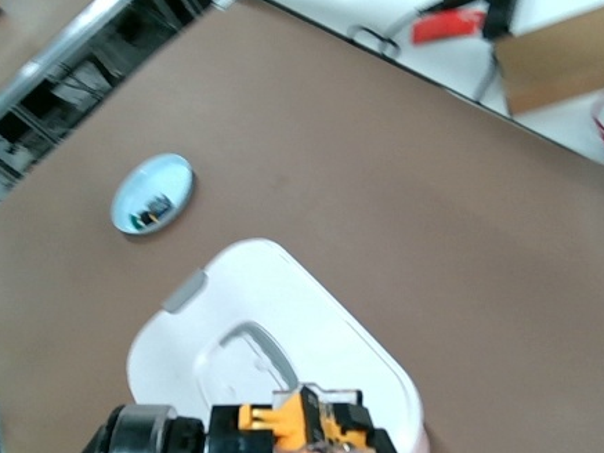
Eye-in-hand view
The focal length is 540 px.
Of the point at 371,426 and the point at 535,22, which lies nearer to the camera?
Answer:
The point at 371,426
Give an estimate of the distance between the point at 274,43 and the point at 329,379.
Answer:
88.0 centimetres
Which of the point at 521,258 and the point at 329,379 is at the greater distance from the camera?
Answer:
The point at 521,258
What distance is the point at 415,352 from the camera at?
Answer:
63.7 centimetres
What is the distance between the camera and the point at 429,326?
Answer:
64.9 centimetres
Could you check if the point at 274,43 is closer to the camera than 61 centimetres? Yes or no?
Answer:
No
